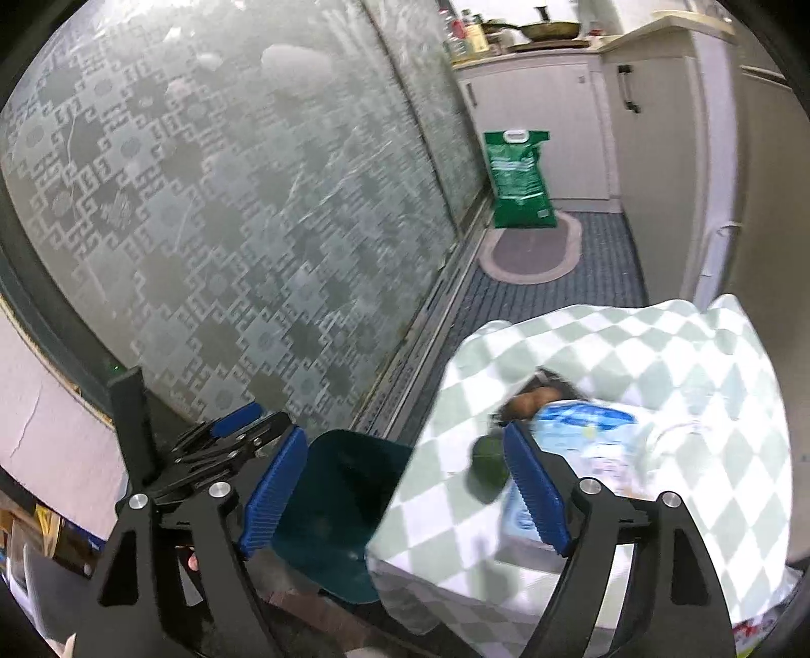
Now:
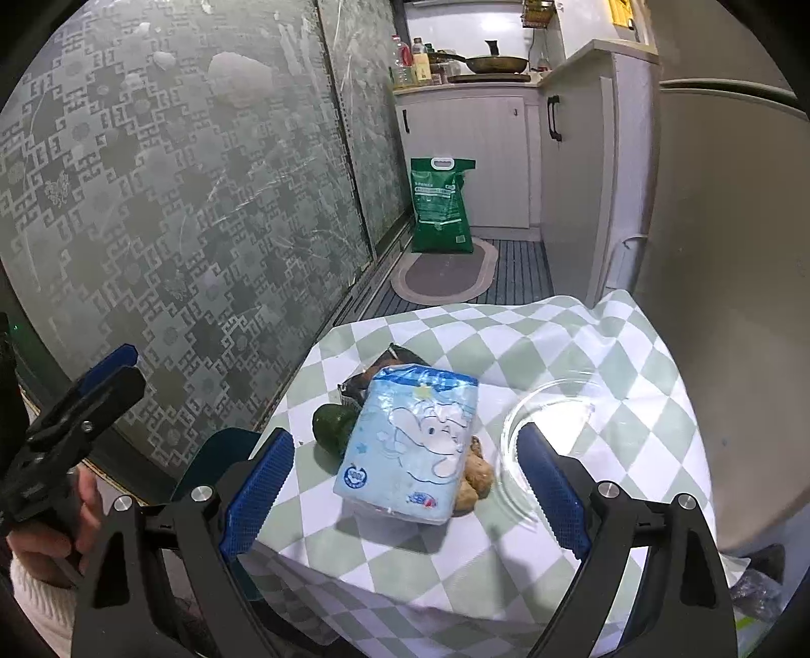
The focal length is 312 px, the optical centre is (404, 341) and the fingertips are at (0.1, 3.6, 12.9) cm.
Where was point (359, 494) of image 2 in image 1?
[528, 534]
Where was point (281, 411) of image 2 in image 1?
[428, 438]
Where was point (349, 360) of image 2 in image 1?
[489, 379]
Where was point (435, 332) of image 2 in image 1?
[574, 349]
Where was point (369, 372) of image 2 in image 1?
[523, 402]
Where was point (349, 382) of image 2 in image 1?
[503, 412]
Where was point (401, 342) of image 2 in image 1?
[544, 362]
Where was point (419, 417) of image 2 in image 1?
[587, 458]
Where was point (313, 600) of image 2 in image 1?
[445, 611]
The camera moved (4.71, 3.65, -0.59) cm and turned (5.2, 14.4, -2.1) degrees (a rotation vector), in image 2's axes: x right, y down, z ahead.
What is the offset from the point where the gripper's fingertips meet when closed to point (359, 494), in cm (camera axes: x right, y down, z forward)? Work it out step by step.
Match in image 1: (528, 534)
Lens distortion: too large to triangulate
Depth: about 12.5 cm
Right of the camera: about -2.0 cm
Down from the camera: about 6.7 cm
Offset = (right, down, depth) - fingertips = (-2.0, 6.7, 12.5) - (0.1, 3.6, 12.9) = (-2.1, 3.1, -0.4) cm
Between the fingers? no
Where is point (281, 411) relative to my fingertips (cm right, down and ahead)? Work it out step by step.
Match in image 1: (428, 438)
Lens distortion: too large to triangulate
Depth: about 19.8 cm
Right of the camera: about -8.4 cm
Down from the camera: about 4.8 cm
Offset = (right, down, depth) - fingertips = (-8.4, 4.8, 19.8) - (0.1, 3.6, 12.9) = (-8.5, 1.2, 6.9) cm
Between the fingers? no
